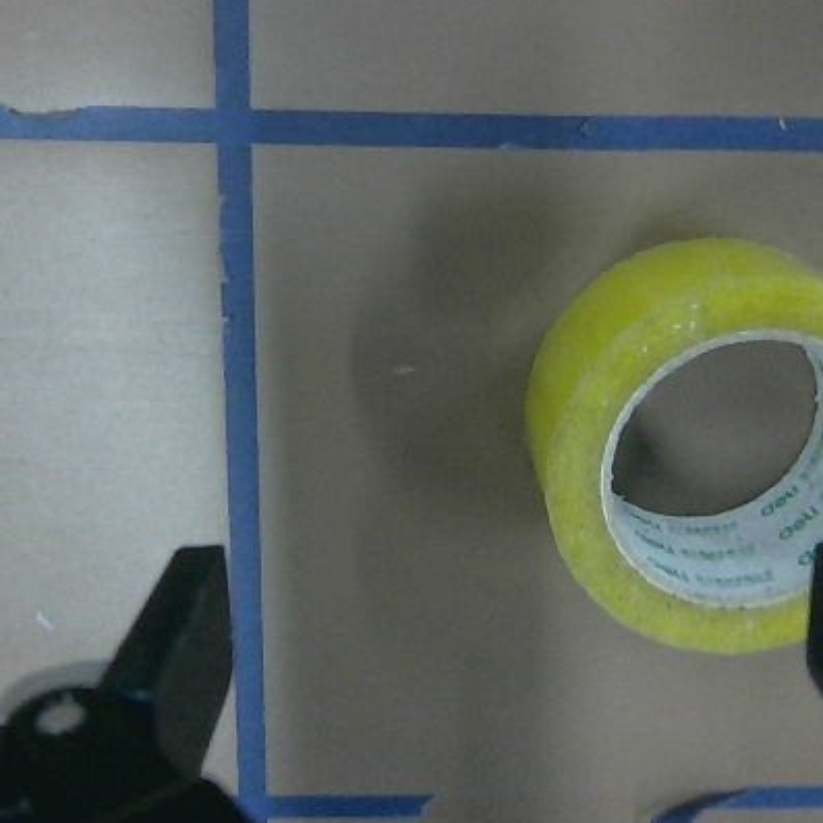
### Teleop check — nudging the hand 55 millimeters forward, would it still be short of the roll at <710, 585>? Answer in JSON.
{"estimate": true}

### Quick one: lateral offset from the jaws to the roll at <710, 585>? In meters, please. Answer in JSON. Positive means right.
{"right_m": 0.062}

